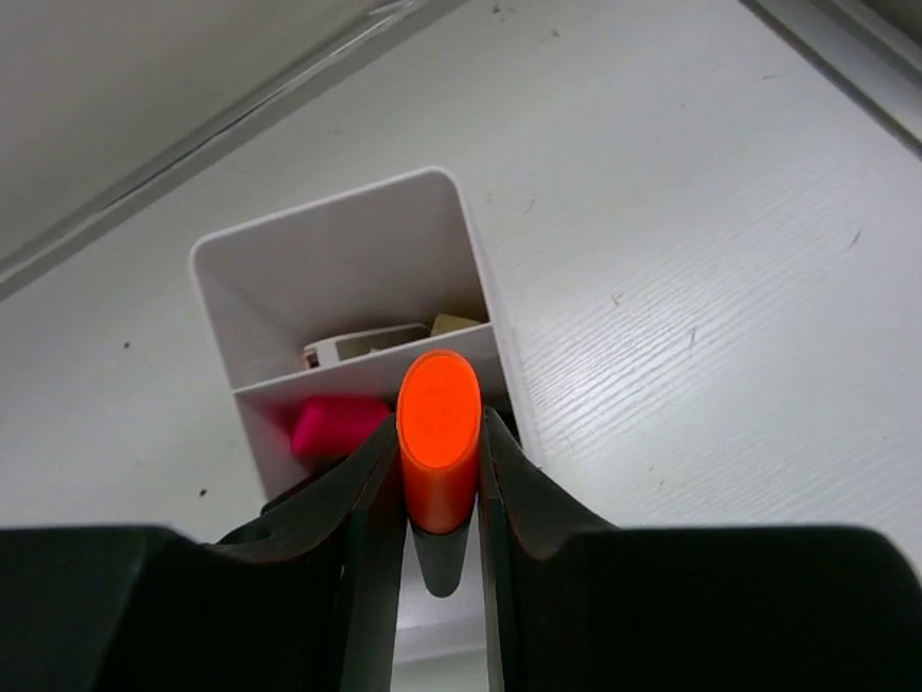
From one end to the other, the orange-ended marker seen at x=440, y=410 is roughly 4.2 centimetres.
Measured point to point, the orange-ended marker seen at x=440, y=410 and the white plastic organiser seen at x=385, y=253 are 11.1 centimetres apart.
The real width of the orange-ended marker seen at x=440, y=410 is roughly 1.6 centimetres.
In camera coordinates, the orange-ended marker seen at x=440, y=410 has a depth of 11.7 centimetres.
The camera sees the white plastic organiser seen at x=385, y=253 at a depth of 21.3 centimetres.
